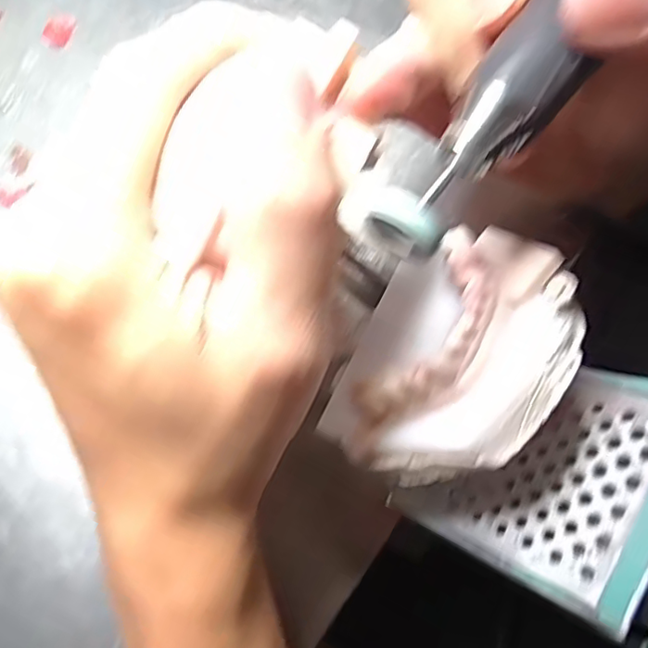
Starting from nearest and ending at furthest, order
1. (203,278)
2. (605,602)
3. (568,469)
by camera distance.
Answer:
(203,278)
(605,602)
(568,469)

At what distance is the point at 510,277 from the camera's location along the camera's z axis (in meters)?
0.158

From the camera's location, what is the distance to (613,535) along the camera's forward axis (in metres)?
0.166

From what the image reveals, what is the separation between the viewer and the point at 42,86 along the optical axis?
258mm

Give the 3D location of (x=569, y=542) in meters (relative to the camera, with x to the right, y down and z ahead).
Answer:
(0.074, 0.067, 0.173)

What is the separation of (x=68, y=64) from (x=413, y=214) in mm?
220

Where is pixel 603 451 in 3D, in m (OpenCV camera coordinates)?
(0.087, 0.040, 0.182)

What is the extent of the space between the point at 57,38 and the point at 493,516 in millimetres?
278

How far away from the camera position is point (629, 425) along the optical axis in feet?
0.597

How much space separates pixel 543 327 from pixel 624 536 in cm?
6.6

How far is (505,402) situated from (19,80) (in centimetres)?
25.4

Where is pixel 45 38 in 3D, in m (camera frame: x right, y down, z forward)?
(-0.130, -0.132, 0.266)

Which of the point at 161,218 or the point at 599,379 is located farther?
the point at 599,379

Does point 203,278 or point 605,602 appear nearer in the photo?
point 203,278

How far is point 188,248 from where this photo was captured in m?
0.116

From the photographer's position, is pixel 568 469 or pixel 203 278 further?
pixel 568 469

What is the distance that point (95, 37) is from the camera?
265 millimetres

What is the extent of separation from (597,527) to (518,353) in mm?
64

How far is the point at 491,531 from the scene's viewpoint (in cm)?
18.9

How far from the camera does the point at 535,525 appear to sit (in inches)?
7.19

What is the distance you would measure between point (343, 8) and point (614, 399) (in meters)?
0.207

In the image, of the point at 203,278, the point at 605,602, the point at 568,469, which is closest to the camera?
the point at 203,278

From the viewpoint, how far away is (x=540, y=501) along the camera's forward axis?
0.186 meters
